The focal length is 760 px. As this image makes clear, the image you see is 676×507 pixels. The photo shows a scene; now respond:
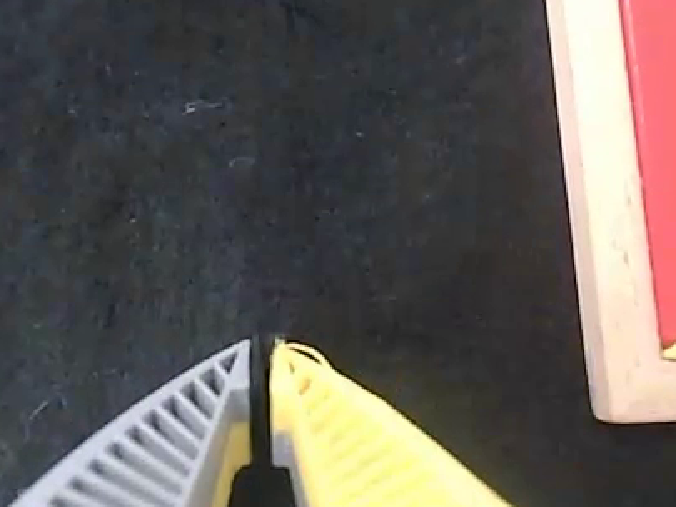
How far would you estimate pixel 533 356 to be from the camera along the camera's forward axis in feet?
0.447

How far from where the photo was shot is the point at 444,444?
0.134 metres

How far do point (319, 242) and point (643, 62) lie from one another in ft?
0.216

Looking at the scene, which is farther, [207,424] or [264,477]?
[264,477]

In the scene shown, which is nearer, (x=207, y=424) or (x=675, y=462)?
(x=207, y=424)

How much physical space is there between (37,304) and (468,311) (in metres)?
0.077

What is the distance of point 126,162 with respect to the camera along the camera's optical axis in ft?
0.449

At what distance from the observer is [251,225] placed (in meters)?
0.136

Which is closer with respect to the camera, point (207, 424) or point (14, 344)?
point (207, 424)

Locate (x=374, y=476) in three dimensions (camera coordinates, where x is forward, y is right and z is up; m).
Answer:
(0.096, 0.005, -0.028)

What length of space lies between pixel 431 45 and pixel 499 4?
0.015 metres

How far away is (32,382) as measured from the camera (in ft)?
0.437

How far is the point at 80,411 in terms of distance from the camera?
0.436 ft

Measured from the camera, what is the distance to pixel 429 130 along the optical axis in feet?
0.455

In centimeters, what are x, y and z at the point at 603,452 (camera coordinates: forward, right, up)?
(13.5, 4.6, -3.4)

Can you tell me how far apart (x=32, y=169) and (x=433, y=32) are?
0.255 ft

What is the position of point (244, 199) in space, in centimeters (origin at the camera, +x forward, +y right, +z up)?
(13.7, -1.7, 1.0)

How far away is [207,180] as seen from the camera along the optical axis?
137mm

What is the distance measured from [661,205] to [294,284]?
0.216ft

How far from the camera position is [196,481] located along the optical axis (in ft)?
0.309
